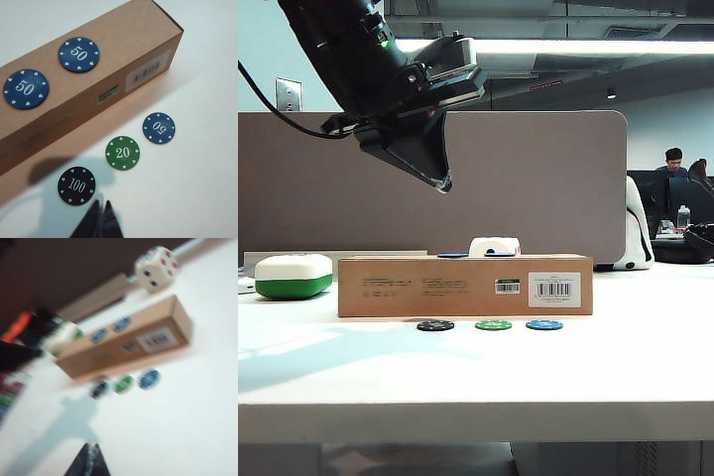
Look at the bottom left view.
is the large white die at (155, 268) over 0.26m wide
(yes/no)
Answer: No
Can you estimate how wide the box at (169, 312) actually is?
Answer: 0.085m
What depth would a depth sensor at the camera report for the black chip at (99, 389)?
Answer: 0.439m
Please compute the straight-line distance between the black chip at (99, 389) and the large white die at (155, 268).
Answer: 0.333m
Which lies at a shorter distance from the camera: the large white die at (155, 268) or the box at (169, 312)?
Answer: The box
